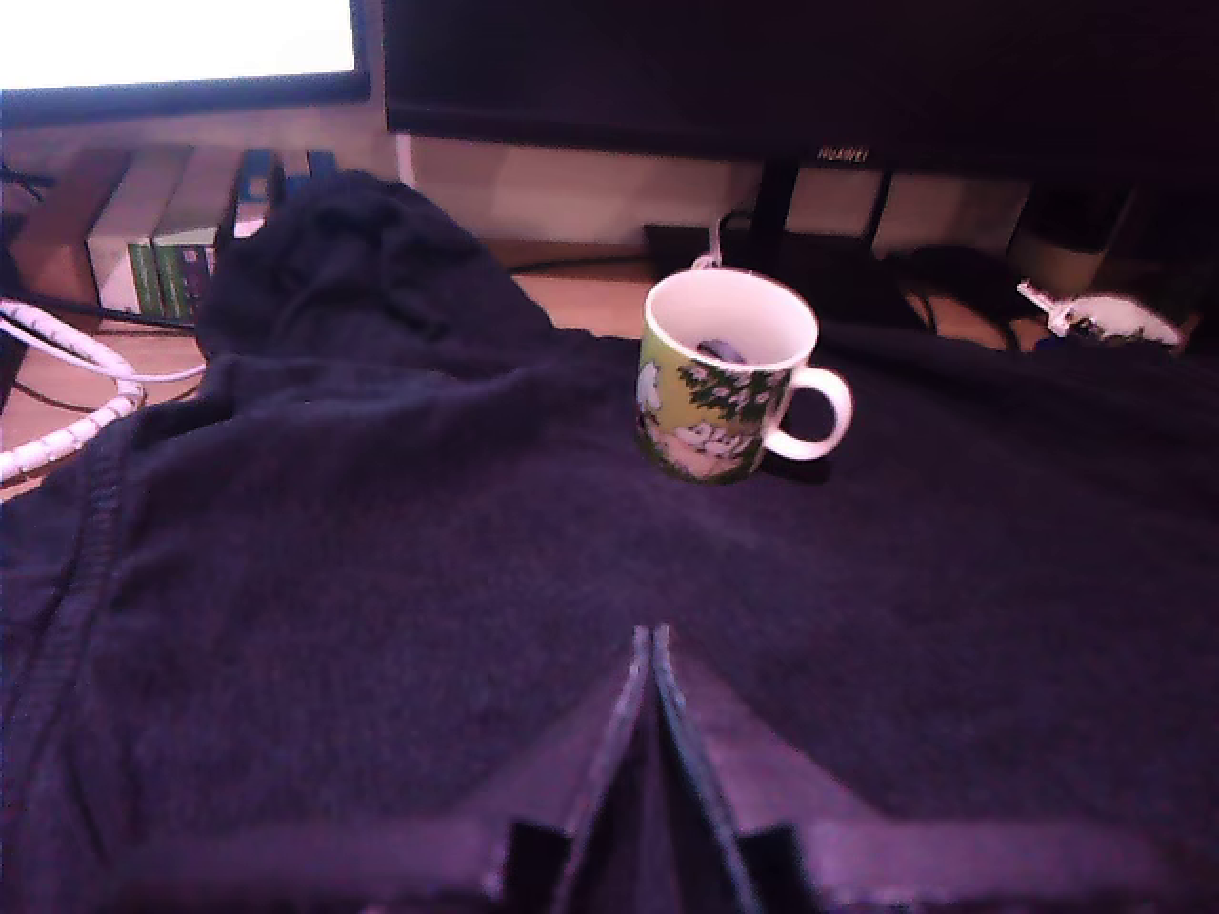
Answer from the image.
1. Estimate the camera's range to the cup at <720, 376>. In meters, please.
Somewhere near 0.383 m.
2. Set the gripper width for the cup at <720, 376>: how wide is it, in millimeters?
Somewhere near 112 mm.
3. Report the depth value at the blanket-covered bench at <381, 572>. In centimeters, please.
Around 34.9 cm.
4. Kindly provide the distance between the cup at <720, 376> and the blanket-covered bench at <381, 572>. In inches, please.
The distance is about 6.6 in.
